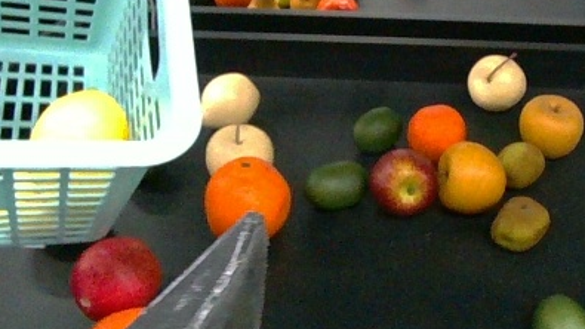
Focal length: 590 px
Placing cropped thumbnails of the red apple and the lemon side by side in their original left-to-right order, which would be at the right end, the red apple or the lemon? The red apple.
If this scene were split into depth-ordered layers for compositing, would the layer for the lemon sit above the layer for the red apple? Yes.
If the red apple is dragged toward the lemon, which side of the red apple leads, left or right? Left.
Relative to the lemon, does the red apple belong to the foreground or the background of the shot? The background.
